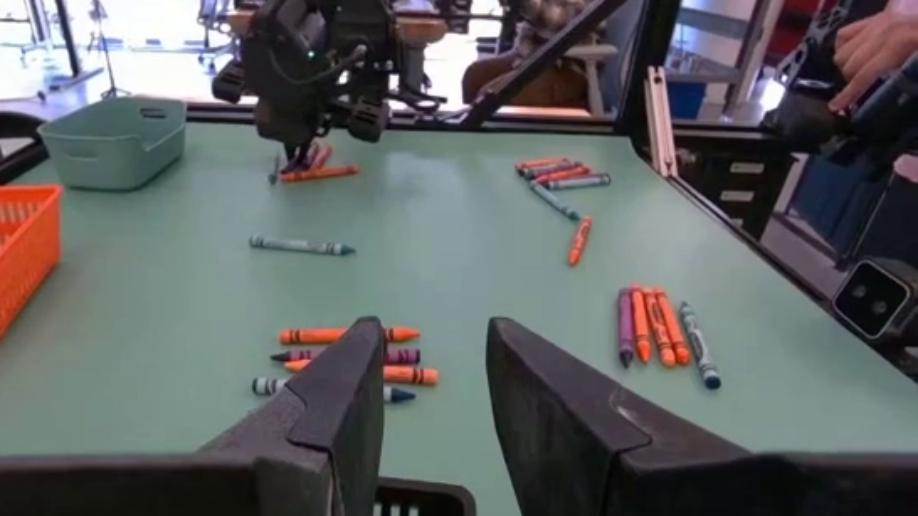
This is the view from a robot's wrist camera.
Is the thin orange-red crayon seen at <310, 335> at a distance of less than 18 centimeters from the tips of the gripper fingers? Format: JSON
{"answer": false}
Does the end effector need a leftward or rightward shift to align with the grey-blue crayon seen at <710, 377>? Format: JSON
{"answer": "right"}
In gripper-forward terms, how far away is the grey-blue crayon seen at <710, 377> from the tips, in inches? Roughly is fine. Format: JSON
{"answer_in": 8}
